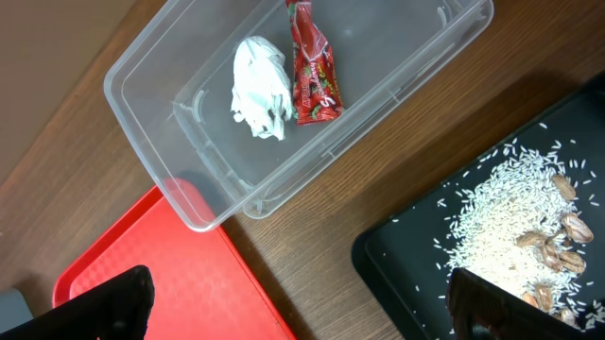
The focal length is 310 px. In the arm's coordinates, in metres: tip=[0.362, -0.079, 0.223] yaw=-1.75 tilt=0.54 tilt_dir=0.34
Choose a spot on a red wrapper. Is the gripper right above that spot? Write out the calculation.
Red wrapper: pixel (316, 95)
Where the gripper would land: (363, 210)
Offset right in the image ≈ -0.046 m
Offset up in the image ≈ 0.117 m
Image right, in the arm's axes = (cos(yaw), sin(yaw)) = (cos(-1.75), sin(-1.75)) = (-0.178, -0.984)
Image up, in the arm's axes = (-sin(yaw), cos(yaw)) = (0.984, -0.178)
Move = offset right × image right + offset up × image up = -0.046 × (-0.178, -0.984) + 0.117 × (0.984, -0.178) = (0.123, 0.024) m
New position = tip + move = (0.362, -0.079) + (0.123, 0.024) = (0.485, -0.055) m
Length of the move = √(0.123² + 0.024²) = 0.125 m
Lined up (within 0.02 m)? 0.125 ≥ 0.02, so no
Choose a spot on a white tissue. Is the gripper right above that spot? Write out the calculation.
White tissue: pixel (261, 84)
Where the gripper would land: (363, 210)
Offset right in the image ≈ -0.103 m
Offset up in the image ≈ 0.130 m
Image right, in the arm's axes = (cos(yaw), sin(yaw)) = (cos(-1.75), sin(-1.75)) = (-0.178, -0.984)
Image up, in the arm's axes = (-sin(yaw), cos(yaw)) = (0.984, -0.178)
Move = offset right × image right + offset up × image up = -0.103 × (-0.178, -0.984) + 0.130 × (0.984, -0.178) = (0.146, 0.078) m
New position = tip + move = (0.362, -0.079) + (0.146, 0.078) = (0.508, -0.001) m
Length of the move = √(0.146² + 0.078²) = 0.166 m
Lined up (within 0.02 m)? 0.166 ≥ 0.02, so no
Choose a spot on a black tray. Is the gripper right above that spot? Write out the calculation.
Black tray: pixel (395, 258)
Where the gripper would land: (363, 210)
Offset right in the image ≈ 0.032 m
Offset up in the image ≈ -0.046 m
Image right, in the arm's axes = (cos(yaw), sin(yaw)) = (cos(-1.75), sin(-1.75)) = (-0.178, -0.984)
Image up, in the arm's axes = (-sin(yaw), cos(yaw)) = (0.984, -0.178)
Move = offset right × image right + offset up × image up = 0.032 × (-0.178, -0.984) + (-0.046) × (0.984, -0.178) = (-0.051, -0.023) m
New position = tip + move = (0.362, -0.079) + (-0.051, -0.023) = (0.311, -0.102) m
Length of the move = √((-0.051)² + (-0.023)²) = 0.056 m
Lined up (within 0.02 m)? 0.056 ≥ 0.02, so no
